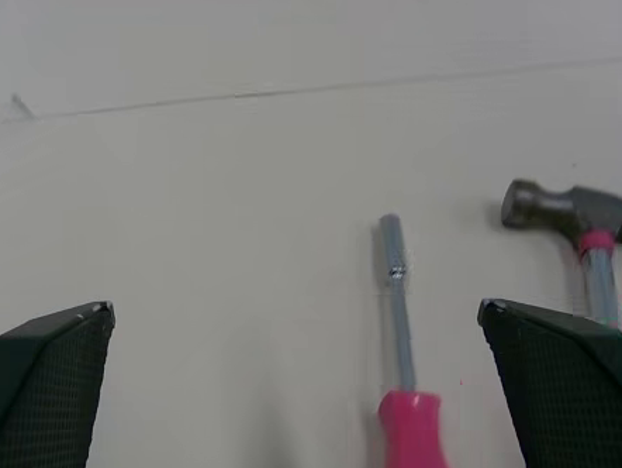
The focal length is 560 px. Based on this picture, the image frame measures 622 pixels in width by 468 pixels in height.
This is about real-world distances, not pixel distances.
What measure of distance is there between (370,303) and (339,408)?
0.154ft

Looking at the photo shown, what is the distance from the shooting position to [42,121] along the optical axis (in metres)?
0.308

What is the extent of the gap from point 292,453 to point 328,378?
31 mm

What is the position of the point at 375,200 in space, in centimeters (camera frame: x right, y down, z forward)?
(2.9, -1.5, 26.4)

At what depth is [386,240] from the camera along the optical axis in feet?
0.793

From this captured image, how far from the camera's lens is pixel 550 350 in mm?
83

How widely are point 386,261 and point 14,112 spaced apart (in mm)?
237

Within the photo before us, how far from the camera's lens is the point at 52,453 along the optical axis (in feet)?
0.224

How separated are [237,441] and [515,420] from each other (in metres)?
0.113

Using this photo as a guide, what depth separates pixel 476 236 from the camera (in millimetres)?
248

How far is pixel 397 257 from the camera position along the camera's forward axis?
23.4 cm

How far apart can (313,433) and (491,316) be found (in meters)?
0.102

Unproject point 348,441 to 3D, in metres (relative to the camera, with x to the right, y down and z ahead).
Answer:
(0.012, 0.070, 0.183)

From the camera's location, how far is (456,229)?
9.88 inches

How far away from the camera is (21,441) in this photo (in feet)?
0.195

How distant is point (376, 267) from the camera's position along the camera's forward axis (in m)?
0.236

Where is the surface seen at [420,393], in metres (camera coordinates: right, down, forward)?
(0.036, 0.054, 0.187)
